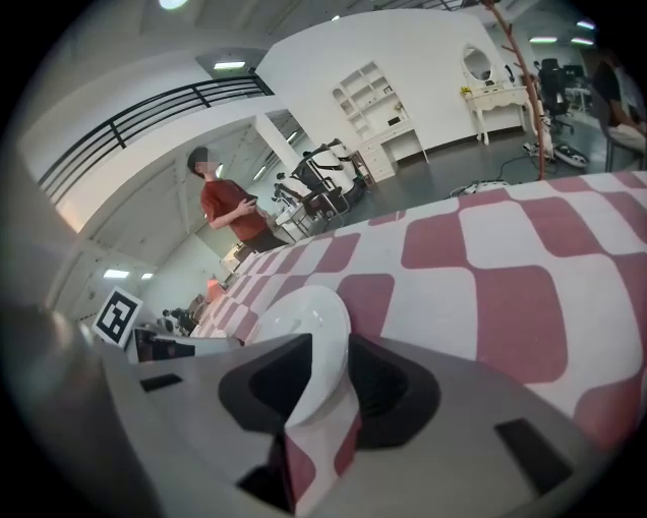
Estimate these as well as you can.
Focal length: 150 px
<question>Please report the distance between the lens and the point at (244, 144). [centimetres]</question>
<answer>About 320.7 cm from the camera.</answer>
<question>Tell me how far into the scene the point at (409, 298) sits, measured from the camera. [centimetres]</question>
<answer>11.9 cm, roughly.</answer>
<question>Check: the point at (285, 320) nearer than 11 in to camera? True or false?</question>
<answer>True.</answer>
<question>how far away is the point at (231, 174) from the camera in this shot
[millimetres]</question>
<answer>Its depth is about 4112 mm.</answer>
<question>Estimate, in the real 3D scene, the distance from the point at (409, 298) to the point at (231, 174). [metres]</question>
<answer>Roughly 5.672 m.</answer>
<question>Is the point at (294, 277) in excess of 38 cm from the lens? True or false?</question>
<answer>False.</answer>
